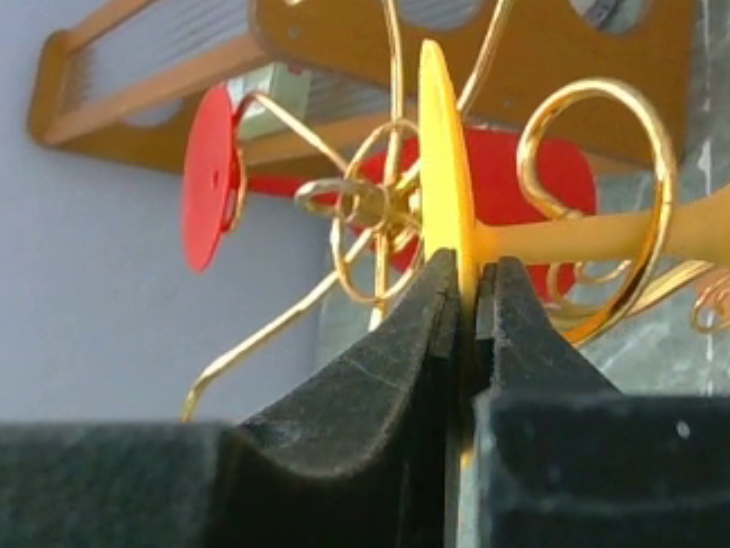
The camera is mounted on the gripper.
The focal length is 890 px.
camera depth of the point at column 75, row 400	86 cm
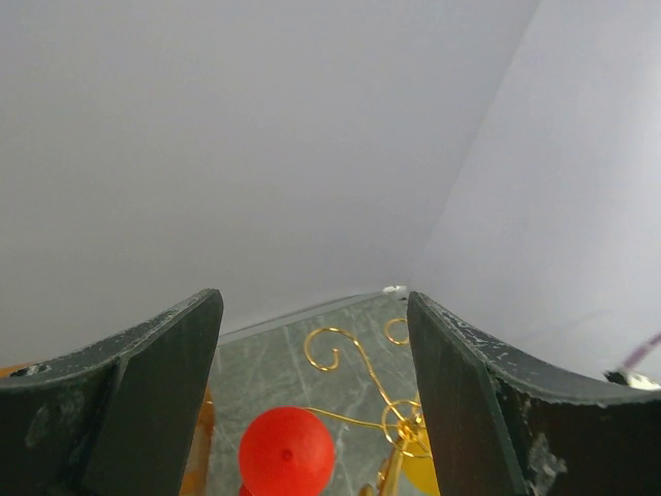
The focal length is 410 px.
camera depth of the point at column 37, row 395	6 cm
